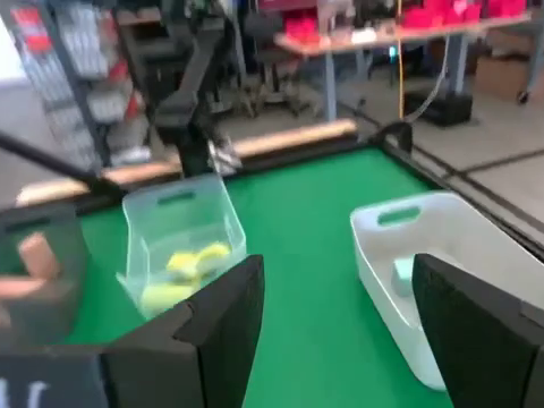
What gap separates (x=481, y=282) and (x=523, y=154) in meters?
2.723

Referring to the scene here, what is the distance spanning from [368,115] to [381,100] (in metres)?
0.396

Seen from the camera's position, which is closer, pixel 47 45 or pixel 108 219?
pixel 108 219

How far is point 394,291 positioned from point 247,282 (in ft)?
1.223

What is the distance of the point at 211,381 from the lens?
0.211 ft

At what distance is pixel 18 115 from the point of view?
3.707 metres

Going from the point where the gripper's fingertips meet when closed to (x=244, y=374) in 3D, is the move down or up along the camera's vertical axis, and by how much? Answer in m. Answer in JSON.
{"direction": "down", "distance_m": 0.019}

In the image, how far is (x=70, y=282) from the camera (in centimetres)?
46.6

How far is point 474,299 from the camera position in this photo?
7.1cm

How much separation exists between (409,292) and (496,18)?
9.053 ft

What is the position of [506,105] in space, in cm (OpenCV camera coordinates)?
(201.3, -84.5, 298.4)

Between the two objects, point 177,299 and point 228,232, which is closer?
point 177,299

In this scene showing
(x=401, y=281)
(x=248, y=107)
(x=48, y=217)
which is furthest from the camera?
(x=248, y=107)

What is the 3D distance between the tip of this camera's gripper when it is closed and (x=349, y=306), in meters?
0.328

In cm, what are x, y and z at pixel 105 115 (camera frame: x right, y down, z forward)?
(-112.3, -60.6, 258.9)

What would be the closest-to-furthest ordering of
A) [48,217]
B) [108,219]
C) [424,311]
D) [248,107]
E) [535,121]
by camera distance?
[424,311]
[48,217]
[108,219]
[535,121]
[248,107]

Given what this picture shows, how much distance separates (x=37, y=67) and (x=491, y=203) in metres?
2.737

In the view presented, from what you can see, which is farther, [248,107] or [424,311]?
[248,107]

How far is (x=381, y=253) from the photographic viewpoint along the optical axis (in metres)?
0.450

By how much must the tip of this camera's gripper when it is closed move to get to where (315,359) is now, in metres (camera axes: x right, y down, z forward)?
(0.025, 0.136, 0.254)

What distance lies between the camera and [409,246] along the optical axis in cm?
45.4

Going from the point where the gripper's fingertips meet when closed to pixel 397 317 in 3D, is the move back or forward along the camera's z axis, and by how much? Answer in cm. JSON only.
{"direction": "forward", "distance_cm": 22.2}

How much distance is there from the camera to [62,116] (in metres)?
2.501

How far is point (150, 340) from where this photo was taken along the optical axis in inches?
2.35

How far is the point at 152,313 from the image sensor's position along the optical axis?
0.428 meters

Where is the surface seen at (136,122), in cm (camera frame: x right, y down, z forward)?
(-101.0, -60.9, 284.4)

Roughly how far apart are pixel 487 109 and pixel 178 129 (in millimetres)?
3171
